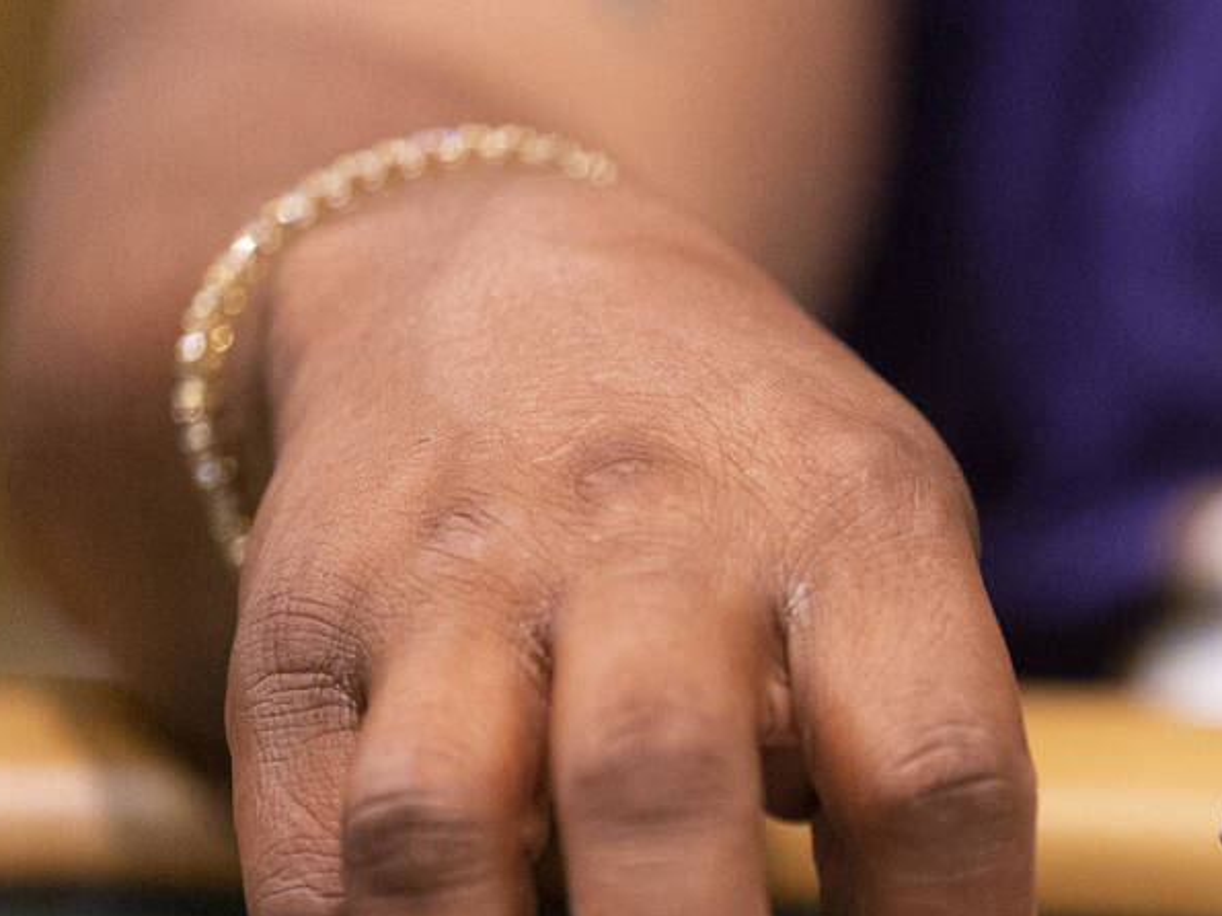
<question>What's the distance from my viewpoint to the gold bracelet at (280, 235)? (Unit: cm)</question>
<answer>70.2</answer>
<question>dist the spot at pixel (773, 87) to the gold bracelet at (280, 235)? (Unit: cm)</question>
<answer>21.4</answer>
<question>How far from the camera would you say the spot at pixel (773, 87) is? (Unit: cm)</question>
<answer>90.1</answer>
